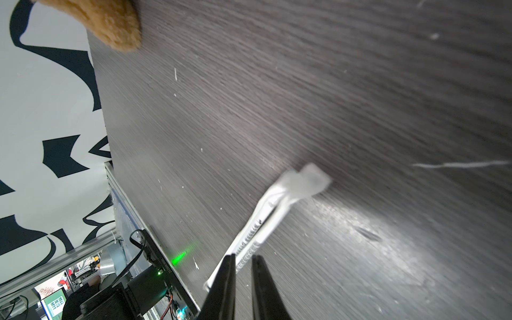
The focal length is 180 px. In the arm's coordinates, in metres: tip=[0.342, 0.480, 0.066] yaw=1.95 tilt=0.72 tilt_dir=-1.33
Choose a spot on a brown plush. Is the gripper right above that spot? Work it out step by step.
Brown plush: pixel (109, 17)
Where the gripper would land: (288, 221)
Offset right in the picture ~ -0.167 m
Offset up in the picture ~ 0.133 m
Picture right, in the arm's axes = (cos(yaw), sin(yaw)) = (cos(1.95), sin(1.95)) = (-0.370, 0.929)
Picture up, in the arm's axes = (-sin(yaw), cos(yaw)) = (-0.929, -0.370)
Move = offset right * picture right + offset up * picture up = -0.167 * (-0.370, 0.929) + 0.133 * (-0.929, -0.370) = (-0.062, -0.204) m
New position = tip + move = (0.342, 0.480) + (-0.062, -0.204) = (0.280, 0.276) m
Length of the move = sqrt((-0.062)**2 + (-0.204)**2) = 0.213 m
Lined up (within 0.02 m)? 0.213 >= 0.02, so no
